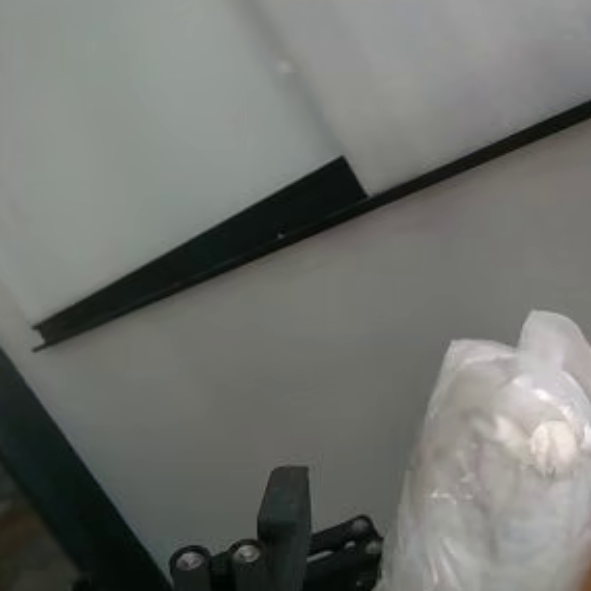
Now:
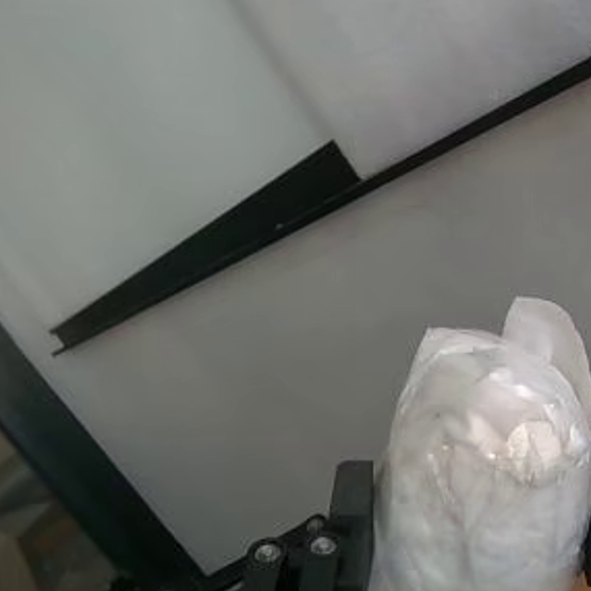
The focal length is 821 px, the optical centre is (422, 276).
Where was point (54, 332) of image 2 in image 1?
[37, 328]
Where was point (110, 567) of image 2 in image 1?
[73, 568]
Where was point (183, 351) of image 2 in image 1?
[168, 354]
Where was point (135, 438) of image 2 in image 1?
[109, 440]
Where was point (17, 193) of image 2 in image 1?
[13, 187]
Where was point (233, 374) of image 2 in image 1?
[217, 380]
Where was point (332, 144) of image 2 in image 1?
[342, 159]
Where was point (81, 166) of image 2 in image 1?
[83, 165]
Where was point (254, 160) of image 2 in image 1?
[260, 170]
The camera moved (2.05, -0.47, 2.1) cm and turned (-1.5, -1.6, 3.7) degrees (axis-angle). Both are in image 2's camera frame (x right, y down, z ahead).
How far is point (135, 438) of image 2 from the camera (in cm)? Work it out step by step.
Same point in image 1: (109, 440)
Lens distortion: small
Corrected for the turn = (109, 440) rotated by (1.5, 1.6, -3.7) degrees = (147, 435)
Parallax in x = 147 - 135 = 12 px
Pixels from centre = 147 - 422 = -275 px
Depth = (focal length * move right - pixels from centre * move ahead) / parallax = (821 * 2.05 - (-275) * 2.1) / 12 = (1683.05 - (-577.5)) / 12 = 2260.55 / 12 = 188.4 cm
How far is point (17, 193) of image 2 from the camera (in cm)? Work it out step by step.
Same point in image 1: (13, 187)
Lens distortion: small
Corrected for the turn = (13, 187) rotated by (1.5, 1.6, -3.7) degrees = (35, 192)
Parallax in x = 35 - 17 = 18 px
Pixels from centre = 35 - 422 = -387 px
Depth = (focal length * move right - pixels from centre * move ahead) / parallax = (821 * 2.05 - (-387) * 2.1) / 18 = (1683.05 - (-812.7)) / 18 = 2495.75 / 18 = 138.7 cm
